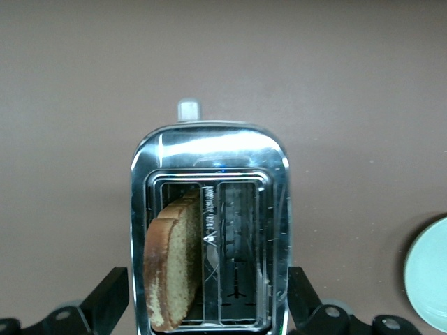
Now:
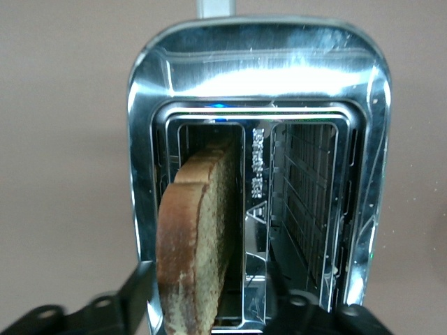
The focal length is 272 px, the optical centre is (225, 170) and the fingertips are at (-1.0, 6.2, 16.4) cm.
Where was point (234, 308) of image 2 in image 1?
[199, 315]
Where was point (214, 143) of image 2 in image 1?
[187, 195]
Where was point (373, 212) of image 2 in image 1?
[286, 238]
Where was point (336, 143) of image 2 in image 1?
[257, 194]
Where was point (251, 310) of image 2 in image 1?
[210, 311]
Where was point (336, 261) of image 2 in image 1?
[267, 274]
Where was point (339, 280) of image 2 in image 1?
[270, 289]
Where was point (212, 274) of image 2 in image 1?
[181, 282]
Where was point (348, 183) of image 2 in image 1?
[268, 220]
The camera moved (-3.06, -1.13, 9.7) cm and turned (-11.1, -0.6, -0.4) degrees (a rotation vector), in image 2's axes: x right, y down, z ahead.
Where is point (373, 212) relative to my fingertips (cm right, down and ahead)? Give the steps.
Match in image 1: (286, 238)
Lens distortion: small
Corrected for the turn = (286, 238) rotated by (11.1, 0.6, 0.4) degrees = (287, 184)
Disparity in x = 287 - 373 = -86 px
Pixels from centre = 287 - 225 = 62 px
Depth = (focal length * move right - pixels from centre * move ahead) / disparity = (272 * (-3.06) - 62 * 9.7) / (-86) = (-832.32 - 601.4) / (-86) = -1433.72 / (-86) = 16.7 cm
Right of the camera = (x - centre x) * depth / focal length = (373 - 225) * 16.7 / 272 = 9.1 cm
Down from the camera = (y - centre y) * depth / focal length = (212 - 170) * 16.7 / 272 = 2.6 cm
From the fingertips = (right, down, depth) - fingertips = (9.1, 2.6, 16.7) - (-1.0, 6.2, 16.4) = (10.1, -3.6, 0.3) cm
Between the fingers? no
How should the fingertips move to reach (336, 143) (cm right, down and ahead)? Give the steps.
Match in image 1: (257, 194)
Lens distortion: small
Corrected for the turn = (257, 194) rotated by (11.1, 0.6, 0.4) degrees = (260, 141)
Disparity in x = 260 - 336 = -76 px
Pixels from centre = 260 - 225 = 35 px
Depth = (focal length * move right - pixels from centre * move ahead) / disparity = (272 * (-3.06) - 35 * 9.7) / (-76) = (-832.32 - 339.5) / (-76) = -1171.82 / (-76) = 15.4 cm
Right of the camera = (x - centre x) * depth / focal length = (336 - 225) * 15.4 / 272 = 6.3 cm
Down from the camera = (y - centre y) * depth / focal length = (143 - 170) * 15.4 / 272 = -1.5 cm
From the fingertips = (right, down, depth) - fingertips = (6.3, -1.5, 15.4) - (-1.0, 6.2, 16.4) = (7.3, -7.7, -1.0) cm
Between the fingers? no
